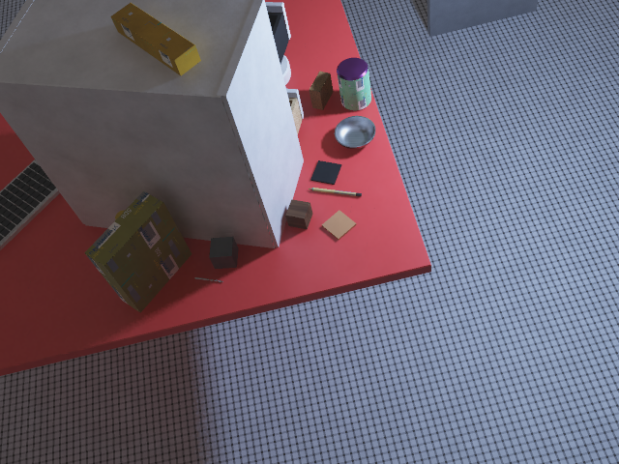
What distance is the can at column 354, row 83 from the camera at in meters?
1.62
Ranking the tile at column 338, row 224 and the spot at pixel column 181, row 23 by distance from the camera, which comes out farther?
tile at column 338, row 224
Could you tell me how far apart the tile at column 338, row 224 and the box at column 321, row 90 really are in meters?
0.36
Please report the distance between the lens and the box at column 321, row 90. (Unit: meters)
1.67
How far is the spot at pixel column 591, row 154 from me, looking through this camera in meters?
2.43
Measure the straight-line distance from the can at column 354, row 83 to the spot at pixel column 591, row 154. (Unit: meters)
1.19
